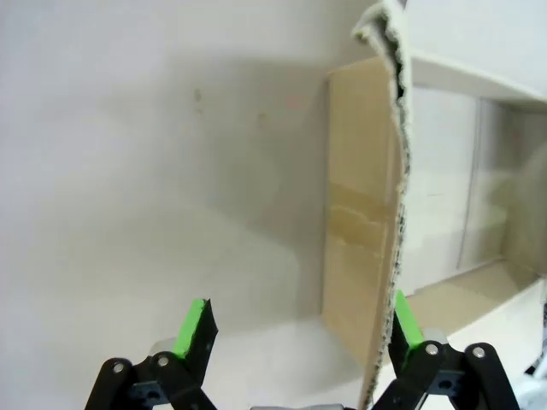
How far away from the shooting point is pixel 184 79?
22.8 cm

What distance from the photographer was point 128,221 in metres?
0.24

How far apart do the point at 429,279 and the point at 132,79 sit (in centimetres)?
39.9

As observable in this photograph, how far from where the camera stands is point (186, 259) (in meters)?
0.27

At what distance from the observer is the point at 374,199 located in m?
0.20

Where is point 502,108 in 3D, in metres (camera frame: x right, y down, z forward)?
(0.319, -0.141, 0.335)

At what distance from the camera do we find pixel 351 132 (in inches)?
9.05

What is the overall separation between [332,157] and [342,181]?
2.8 cm

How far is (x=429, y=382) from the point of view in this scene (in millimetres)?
74

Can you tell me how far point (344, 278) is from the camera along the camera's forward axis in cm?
26.4

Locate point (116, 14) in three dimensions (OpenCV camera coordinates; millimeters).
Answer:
(-128, -160, 195)

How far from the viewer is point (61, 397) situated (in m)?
0.25

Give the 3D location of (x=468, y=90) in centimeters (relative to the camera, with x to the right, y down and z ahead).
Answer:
(21.1, -12.9, 27.3)

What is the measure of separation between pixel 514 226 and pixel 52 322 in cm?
62.0

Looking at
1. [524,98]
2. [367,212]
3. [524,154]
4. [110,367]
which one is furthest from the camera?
[524,154]

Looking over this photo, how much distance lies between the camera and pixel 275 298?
0.30 metres

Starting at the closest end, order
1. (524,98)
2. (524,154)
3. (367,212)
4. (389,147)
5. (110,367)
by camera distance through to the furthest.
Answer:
(110,367)
(389,147)
(367,212)
(524,98)
(524,154)

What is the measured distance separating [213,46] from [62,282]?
246mm

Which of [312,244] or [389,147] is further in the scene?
[312,244]

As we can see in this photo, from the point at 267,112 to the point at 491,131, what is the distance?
30.9cm

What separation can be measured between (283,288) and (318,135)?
15.1 centimetres

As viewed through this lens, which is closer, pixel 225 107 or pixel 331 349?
pixel 225 107
